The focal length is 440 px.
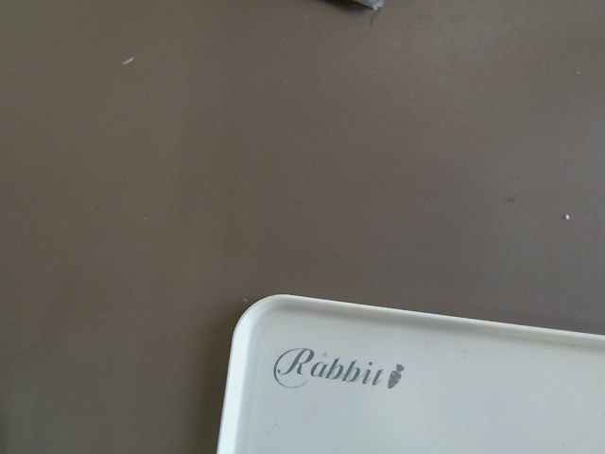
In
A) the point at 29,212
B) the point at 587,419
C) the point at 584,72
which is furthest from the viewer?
the point at 29,212

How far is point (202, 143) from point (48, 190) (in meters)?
0.126

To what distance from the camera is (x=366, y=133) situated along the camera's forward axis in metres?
0.313

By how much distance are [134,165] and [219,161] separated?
0.066 metres

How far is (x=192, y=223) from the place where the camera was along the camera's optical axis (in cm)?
32.1

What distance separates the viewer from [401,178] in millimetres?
308

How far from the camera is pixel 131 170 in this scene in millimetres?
330

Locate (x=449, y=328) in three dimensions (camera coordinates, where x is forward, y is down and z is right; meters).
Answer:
(0.289, 0.068, 0.096)

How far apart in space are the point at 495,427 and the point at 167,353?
22.7cm

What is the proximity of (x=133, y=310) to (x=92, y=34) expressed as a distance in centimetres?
21.9

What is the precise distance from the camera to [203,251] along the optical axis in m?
0.318

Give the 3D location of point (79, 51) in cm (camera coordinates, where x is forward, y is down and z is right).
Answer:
(34.4, -13.7, -17.7)

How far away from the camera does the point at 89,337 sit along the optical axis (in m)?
0.321

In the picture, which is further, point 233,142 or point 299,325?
point 233,142

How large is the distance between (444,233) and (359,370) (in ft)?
0.361

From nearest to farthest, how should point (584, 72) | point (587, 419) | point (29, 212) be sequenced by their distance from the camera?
1. point (587, 419)
2. point (584, 72)
3. point (29, 212)

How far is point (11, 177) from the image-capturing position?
13.38 inches

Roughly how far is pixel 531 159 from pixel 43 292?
14.41 inches

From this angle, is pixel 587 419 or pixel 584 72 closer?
pixel 587 419

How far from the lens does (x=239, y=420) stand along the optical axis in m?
0.297

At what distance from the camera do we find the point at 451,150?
0.306 m

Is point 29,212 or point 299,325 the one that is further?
point 29,212

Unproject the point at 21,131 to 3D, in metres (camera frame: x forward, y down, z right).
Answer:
(0.343, -0.074, -0.222)
